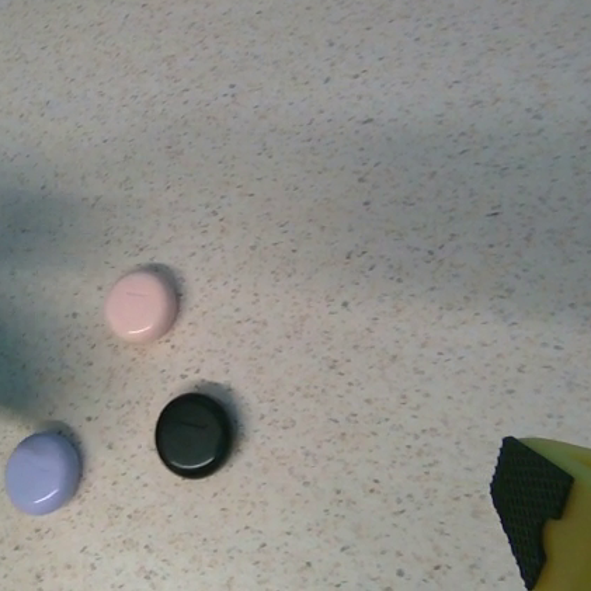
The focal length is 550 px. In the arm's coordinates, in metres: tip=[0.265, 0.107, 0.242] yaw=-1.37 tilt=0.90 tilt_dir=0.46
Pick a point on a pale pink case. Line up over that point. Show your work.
Pale pink case: pixel (142, 305)
Spot straight below the gripper: (358, 483)
Error right in the image: about -0.124 m
Error up in the image: about 0.110 m
Image right, in the arm's axes = (cos(yaw), sin(yaw)) = (cos(-1.37), sin(-1.37)) = (0.199, -0.980)
Image up, in the arm's axes = (-sin(yaw), cos(yaw)) = (0.980, 0.199)
Move = error right * image right + error up * image up = -0.124 * (0.199, -0.980) + 0.110 * (0.980, 0.199) = (0.083, 0.143) m
Target = tip + move = (0.265, 0.107) + (0.083, 0.143) = (0.348, 0.250) m
Distance to move = sqrt(0.083^2 + 0.143^2) = 0.165 m
Already lined up (within 0.02 m)? 0.165 >= 0.02, so no
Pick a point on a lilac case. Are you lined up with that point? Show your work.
Lilac case: pixel (44, 472)
Spot straight below the gripper: (358, 483)
Error right in the image: about -0.187 m
Error up in the image: about 0.008 m
Image right, in the arm's axes = (cos(yaw), sin(yaw)) = (cos(-1.37), sin(-1.37)) = (0.199, -0.980)
Image up, in the arm's axes = (-sin(yaw), cos(yaw)) = (0.980, 0.199)
Move = error right * image right + error up * image up = -0.187 * (0.199, -0.980) + 0.008 * (0.980, 0.199) = (-0.029, 0.185) m
Target = tip + move = (0.265, 0.107) + (-0.029, 0.185) = (0.236, 0.292) m
Distance to move = sqrt((-0.029)^2 + 0.185^2) = 0.187 m
Lined up (within 0.02 m)? 0.187 >= 0.02, so no
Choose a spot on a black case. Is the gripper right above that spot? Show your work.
Black case: pixel (195, 434)
Spot straight below the gripper: (358, 483)
Error right in the image: about -0.087 m
Error up in the image: about 0.028 m
Image right, in the arm's axes = (cos(yaw), sin(yaw)) = (cos(-1.37), sin(-1.37)) = (0.199, -0.980)
Image up, in the arm's axes = (-sin(yaw), cos(yaw)) = (0.980, 0.199)
Move = error right * image right + error up * image up = -0.087 * (0.199, -0.980) + 0.028 * (0.980, 0.199) = (0.010, 0.091) m
Target = tip + move = (0.265, 0.107) + (0.010, 0.091) = (0.275, 0.198) m
Distance to move = sqrt(0.010^2 + 0.091^2) = 0.092 m
Lined up (within 0.02 m)? 0.092 >= 0.02, so no
